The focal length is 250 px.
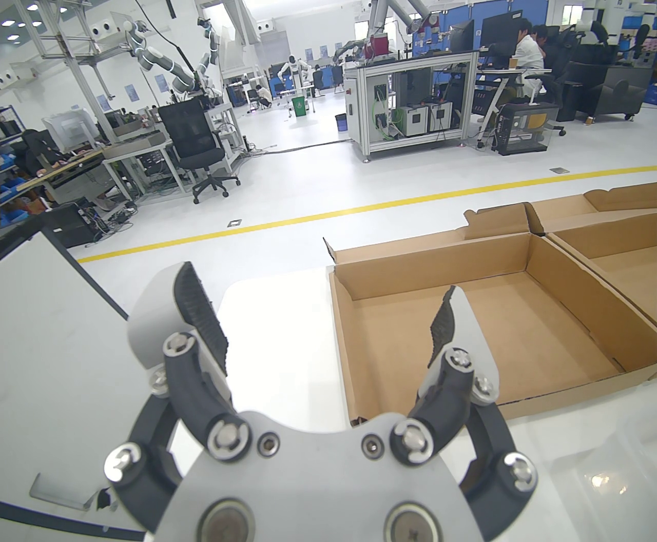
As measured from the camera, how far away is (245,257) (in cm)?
184.4

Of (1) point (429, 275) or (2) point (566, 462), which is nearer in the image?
(2) point (566, 462)

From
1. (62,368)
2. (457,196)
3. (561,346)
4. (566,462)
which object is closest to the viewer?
(566,462)

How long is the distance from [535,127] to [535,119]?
0.081 m

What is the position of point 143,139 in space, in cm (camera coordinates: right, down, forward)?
(-213.0, -163.3, 283.4)

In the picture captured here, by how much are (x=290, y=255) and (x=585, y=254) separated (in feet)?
5.046

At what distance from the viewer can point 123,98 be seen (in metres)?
3.757

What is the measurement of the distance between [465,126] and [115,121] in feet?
16.295

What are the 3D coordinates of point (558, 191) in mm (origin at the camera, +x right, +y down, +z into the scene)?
(1888, -663, 1823)

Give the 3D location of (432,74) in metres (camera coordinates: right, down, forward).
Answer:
(1.407, -2.499, 2.919)

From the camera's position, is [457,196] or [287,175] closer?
[457,196]

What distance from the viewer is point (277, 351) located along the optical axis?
0.366 meters

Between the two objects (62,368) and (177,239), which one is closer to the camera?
(62,368)

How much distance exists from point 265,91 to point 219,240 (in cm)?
520.7

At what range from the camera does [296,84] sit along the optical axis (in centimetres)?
537.4

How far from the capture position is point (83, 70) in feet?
10.739

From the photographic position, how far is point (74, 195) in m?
2.806

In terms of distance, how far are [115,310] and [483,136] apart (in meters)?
3.670

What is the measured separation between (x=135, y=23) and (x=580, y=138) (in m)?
5.206

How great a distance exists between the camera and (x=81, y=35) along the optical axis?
2.866m

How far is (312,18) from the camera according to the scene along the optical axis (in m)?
4.410

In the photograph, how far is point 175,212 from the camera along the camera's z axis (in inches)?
108.13

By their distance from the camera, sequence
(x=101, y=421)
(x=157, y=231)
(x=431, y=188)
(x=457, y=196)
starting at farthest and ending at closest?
(x=157, y=231) → (x=431, y=188) → (x=457, y=196) → (x=101, y=421)
